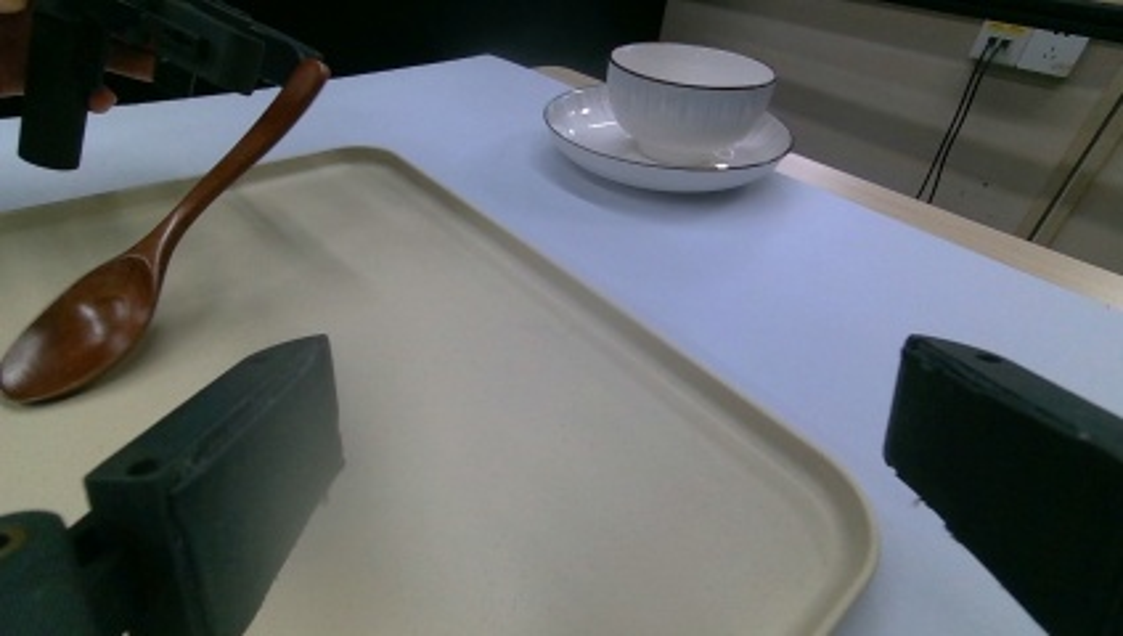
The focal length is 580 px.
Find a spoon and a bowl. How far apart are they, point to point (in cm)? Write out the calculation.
Spoon: pixel (88, 329), depth ≈ 22.8 cm
Bowl: pixel (687, 91), depth ≈ 35.1 cm
Gap in the image plane ≈ 30.2 cm
Depth gap = 35.1 - 22.8 = 12.3 cm
Total distance = √(gap in the image plane² + depth gap²) = √(30.2² + 12.3²) = 32.6 cm
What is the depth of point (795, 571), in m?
0.18
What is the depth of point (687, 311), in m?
0.29
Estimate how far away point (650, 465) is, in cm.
20.8
